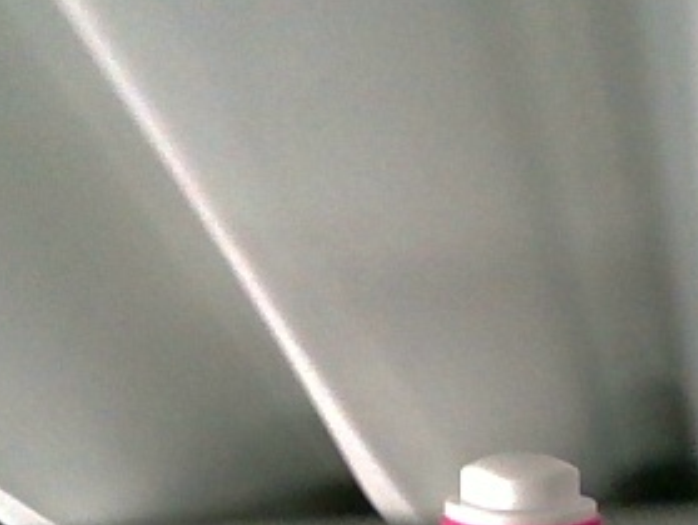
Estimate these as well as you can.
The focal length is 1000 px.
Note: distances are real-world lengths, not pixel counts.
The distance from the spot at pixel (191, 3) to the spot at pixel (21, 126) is 12.4 cm.
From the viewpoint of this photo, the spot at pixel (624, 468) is 34.4 cm away.
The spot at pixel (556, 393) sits 31.1 cm from the camera.
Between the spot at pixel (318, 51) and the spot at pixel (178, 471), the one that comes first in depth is the spot at pixel (318, 51).
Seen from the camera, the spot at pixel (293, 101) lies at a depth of 21.0 cm.
